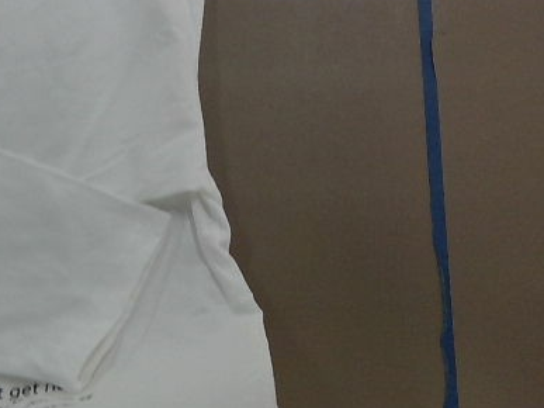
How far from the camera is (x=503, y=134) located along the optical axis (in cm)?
47.8

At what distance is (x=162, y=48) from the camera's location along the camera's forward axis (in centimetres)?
46.7

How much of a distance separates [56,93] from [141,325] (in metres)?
0.174

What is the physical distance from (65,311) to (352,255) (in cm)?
19.4

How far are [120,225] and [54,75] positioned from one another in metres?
0.120

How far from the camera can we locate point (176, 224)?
1.432 ft

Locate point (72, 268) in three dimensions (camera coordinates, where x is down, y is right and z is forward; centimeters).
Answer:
(4.2, -13.2, 41.9)

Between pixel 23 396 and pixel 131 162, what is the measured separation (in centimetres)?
16.9

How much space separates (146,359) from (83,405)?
1.88 inches

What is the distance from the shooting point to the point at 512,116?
483 millimetres

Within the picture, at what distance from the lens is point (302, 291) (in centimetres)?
43.4

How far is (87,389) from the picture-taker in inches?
15.48

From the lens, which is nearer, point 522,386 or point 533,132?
point 522,386

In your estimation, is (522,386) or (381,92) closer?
(522,386)

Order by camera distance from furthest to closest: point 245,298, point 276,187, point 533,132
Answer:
point 533,132 > point 276,187 > point 245,298

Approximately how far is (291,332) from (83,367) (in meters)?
0.136

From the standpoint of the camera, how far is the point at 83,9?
1.538 ft

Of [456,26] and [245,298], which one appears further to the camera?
[456,26]

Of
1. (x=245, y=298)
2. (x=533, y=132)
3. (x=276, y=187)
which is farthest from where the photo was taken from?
(x=533, y=132)

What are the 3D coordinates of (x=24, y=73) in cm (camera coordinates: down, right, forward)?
(-9.2, -17.5, 45.0)

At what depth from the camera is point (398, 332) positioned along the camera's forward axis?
0.433 m

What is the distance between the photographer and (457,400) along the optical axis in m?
0.426

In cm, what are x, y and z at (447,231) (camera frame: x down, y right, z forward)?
(1.9, 11.8, 45.5)
